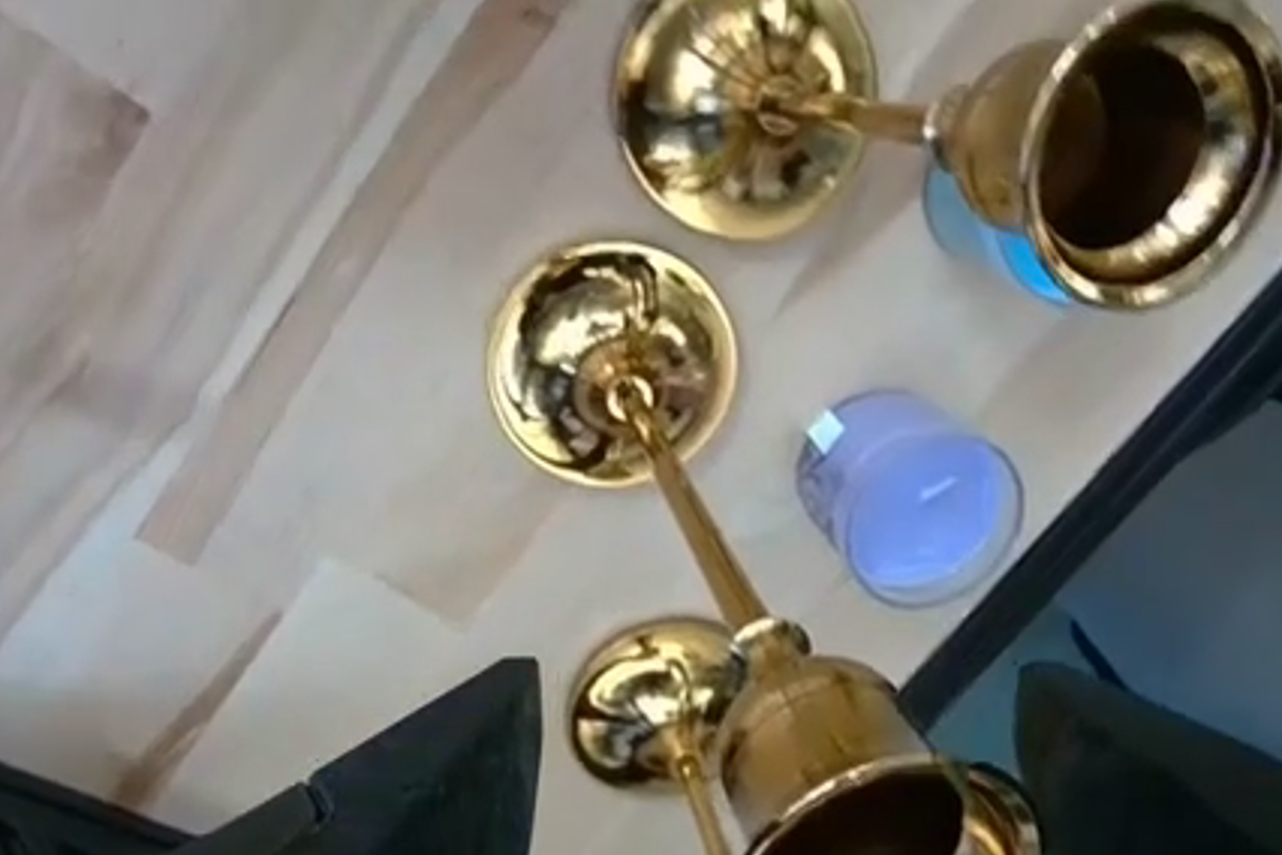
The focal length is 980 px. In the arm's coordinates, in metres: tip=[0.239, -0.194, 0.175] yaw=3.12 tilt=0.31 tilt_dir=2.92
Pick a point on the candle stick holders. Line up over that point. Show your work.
Candle stick holders: at (618, 371)
Going straight down, the gripper lands at: (776, 710)
Gap right in the image ~ 0.021 m (measured in the arm's xy plane; from this camera angle, the point appears left of the landing spot)
Gap up in the image ~ -0.001 m
Image right, in the arm's axes = (cos(yaw), sin(yaw)) = (cos(3.12), sin(3.12)) = (-1.000, 0.022)
Image up, in the arm's axes = (-sin(yaw), cos(yaw)) = (-0.022, -1.000)
Move = gap right * image right + gap up * image up = 0.021 * (-1.000, 0.022) + (-0.001) * (-0.022, -1.000) = (-0.021, 0.001) m
Target = tip + move = (0.239, -0.194) + (-0.021, 0.001) = (0.218, -0.193) m
Distance to move = sqrt((-0.021)**2 + 0.001**2) = 0.021 m
Lined up already (within 0.02 m)? 0.021 >= 0.02, so no
